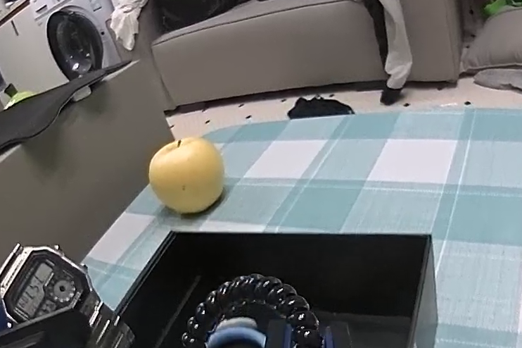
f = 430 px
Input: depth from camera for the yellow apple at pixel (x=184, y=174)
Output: 0.394 m, roughly.
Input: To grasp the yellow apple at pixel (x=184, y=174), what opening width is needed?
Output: Looks like 0.074 m.
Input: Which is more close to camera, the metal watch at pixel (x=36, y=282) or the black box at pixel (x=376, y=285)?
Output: Looks like the metal watch.
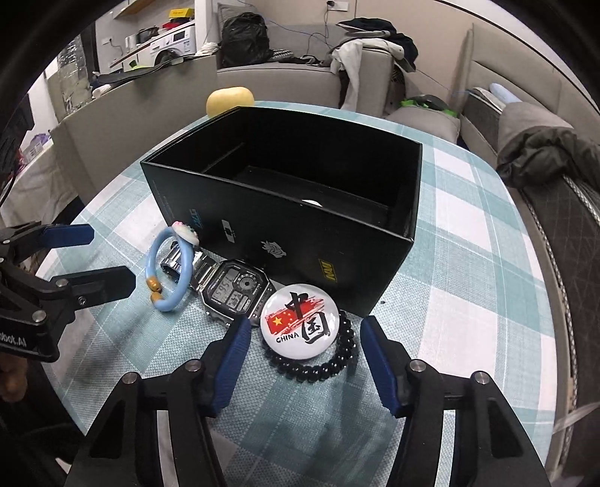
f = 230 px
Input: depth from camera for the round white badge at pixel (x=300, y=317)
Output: 0.121 m, roughly.
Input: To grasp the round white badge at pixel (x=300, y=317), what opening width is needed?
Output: Looks like 0.042 m.
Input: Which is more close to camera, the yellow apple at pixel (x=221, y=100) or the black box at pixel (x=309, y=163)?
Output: Looks like the black box.
